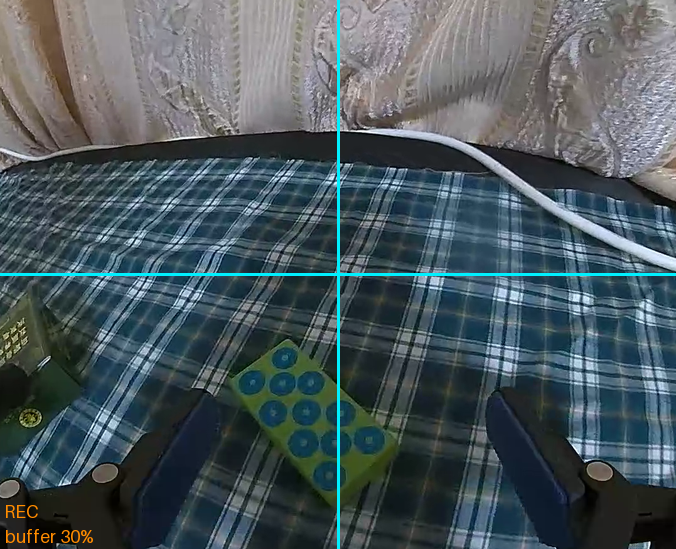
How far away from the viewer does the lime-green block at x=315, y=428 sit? Roughly 121 millimeters from the viewpoint.
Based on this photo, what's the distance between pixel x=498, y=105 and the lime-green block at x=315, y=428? Roughly 227 millimeters in a straight line.
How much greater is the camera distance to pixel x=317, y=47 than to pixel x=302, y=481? Something like 116 millimeters.
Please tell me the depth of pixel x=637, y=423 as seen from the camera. It's roughly 113 millimeters from the lens.
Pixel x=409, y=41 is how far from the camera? That's 216 millimeters.
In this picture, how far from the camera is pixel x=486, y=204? Around 219 millimeters.
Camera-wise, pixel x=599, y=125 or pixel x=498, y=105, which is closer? Pixel x=599, y=125 is nearer.
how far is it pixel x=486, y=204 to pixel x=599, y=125 Best guess: 88 millimeters.
